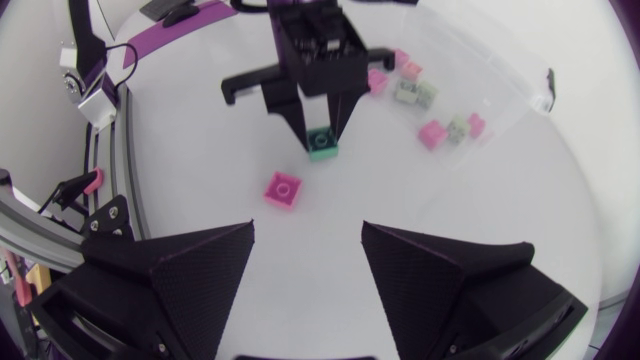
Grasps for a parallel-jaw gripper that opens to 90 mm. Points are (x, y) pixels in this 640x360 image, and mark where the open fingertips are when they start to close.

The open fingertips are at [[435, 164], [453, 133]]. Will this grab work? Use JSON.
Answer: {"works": false, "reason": "slips"}

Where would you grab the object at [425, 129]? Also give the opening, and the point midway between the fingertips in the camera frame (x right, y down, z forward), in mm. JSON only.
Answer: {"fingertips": [[416, 124], [445, 150]], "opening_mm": 57, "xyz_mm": [171, -44, 291]}

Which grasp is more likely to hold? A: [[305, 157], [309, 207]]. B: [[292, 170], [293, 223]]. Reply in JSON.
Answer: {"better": "B", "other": "slips"}

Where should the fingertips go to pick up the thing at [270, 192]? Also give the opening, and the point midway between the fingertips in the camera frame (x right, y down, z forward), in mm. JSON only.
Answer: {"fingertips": [[262, 186], [307, 204]], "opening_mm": 55, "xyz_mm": [-29, 29, 246]}

